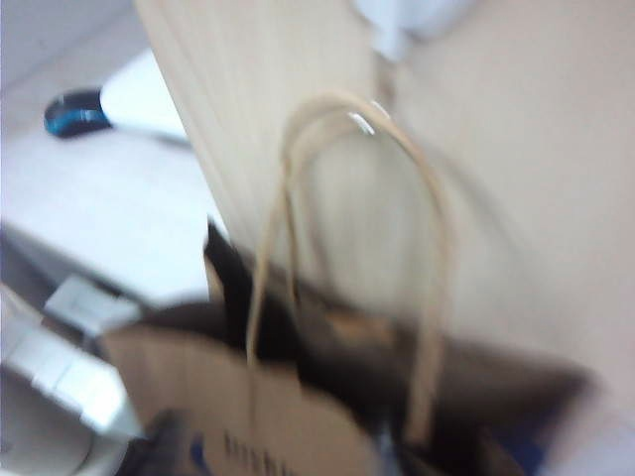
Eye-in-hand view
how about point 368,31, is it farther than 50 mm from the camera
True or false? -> True
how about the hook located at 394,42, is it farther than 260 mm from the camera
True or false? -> False
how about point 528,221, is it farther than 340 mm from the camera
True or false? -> False
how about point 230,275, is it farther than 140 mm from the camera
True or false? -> True
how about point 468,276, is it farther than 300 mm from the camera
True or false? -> False
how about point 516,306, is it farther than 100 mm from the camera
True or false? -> True
